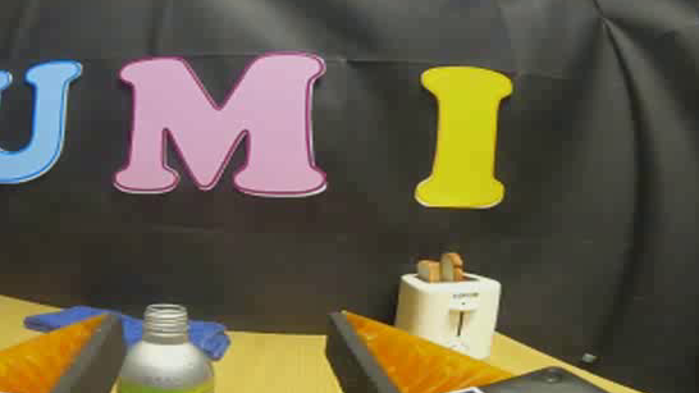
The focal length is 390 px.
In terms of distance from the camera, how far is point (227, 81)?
0.608 m

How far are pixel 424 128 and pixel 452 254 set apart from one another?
247mm

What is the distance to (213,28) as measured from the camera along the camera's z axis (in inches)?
23.55

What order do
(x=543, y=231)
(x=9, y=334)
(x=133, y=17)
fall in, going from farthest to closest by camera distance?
(x=543, y=231) > (x=133, y=17) > (x=9, y=334)

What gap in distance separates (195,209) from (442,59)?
55.2 cm

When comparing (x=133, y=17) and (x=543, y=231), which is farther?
(x=543, y=231)

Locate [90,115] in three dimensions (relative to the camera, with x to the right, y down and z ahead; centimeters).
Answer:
(-44.7, -16.8, 56.0)

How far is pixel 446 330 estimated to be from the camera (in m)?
0.515

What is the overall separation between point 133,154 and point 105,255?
8.56 inches

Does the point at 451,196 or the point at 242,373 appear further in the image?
the point at 451,196

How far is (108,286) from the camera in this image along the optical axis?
0.589 m

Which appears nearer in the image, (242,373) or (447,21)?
(242,373)

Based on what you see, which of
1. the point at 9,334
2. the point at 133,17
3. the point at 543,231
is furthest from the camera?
the point at 543,231

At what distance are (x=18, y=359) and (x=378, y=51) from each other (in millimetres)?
699

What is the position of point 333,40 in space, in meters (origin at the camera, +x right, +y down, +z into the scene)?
(-0.011, -0.312, 0.642)

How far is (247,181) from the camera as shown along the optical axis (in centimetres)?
62.4

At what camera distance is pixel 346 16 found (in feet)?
2.115

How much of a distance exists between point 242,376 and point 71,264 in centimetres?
40.9

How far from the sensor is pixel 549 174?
73.1cm

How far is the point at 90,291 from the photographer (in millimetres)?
582

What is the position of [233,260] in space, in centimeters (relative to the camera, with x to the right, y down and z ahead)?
(-19.2, 12.4, 63.0)

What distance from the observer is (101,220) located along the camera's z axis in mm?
578

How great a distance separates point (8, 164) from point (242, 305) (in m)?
0.550
